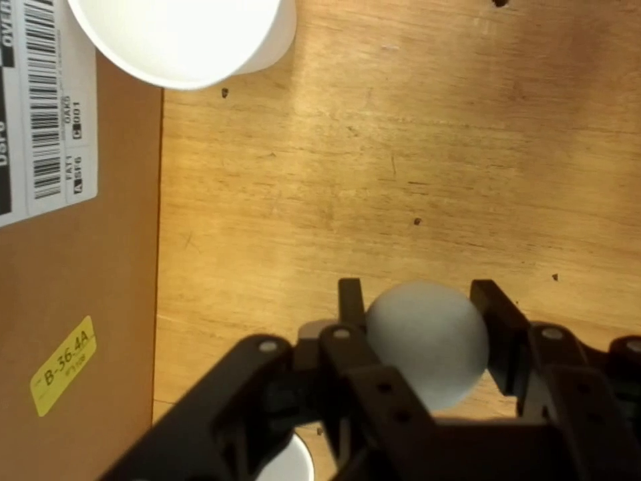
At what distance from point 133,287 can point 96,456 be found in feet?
0.334

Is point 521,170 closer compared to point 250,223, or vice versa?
point 521,170

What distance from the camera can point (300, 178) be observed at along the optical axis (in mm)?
313

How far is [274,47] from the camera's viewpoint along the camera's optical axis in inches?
9.78

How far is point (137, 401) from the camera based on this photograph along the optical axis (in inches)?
13.52

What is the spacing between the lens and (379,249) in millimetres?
317

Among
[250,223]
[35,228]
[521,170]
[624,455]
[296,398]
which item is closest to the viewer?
[624,455]

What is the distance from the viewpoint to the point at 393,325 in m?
0.143

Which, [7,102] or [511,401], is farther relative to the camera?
[511,401]

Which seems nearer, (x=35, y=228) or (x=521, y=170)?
(x=35, y=228)

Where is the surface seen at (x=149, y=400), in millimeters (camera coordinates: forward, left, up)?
(368, 128, -120)

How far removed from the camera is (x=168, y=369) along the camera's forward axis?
365 millimetres

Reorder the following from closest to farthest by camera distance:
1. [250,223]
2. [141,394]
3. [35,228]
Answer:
1. [35,228]
2. [250,223]
3. [141,394]

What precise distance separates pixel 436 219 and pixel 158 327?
0.691 ft

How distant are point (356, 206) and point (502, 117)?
3.98 inches

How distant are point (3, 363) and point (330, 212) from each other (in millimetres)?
190

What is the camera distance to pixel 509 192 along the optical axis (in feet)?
0.970

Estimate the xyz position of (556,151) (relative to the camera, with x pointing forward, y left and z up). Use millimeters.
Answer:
(286, -139, 52)

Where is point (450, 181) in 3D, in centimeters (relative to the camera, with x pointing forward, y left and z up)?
(29.9, -8.0, 3.6)

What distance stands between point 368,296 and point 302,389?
21.4 centimetres

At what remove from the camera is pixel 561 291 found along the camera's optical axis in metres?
0.306

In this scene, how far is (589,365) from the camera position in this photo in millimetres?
112

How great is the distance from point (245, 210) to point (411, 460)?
263mm
